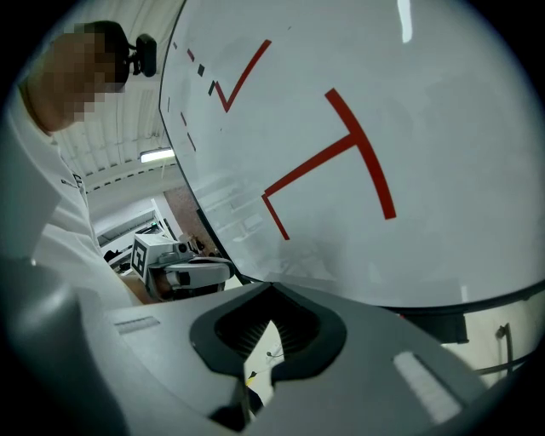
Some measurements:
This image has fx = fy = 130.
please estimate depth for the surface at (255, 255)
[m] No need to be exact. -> 0.31 m
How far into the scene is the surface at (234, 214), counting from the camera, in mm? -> 281 mm
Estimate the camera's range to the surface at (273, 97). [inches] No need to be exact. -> 4 in
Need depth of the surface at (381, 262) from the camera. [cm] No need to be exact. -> 11 cm
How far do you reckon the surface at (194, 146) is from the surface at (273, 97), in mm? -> 270 mm
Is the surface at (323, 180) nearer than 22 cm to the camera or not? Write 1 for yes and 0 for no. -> 1
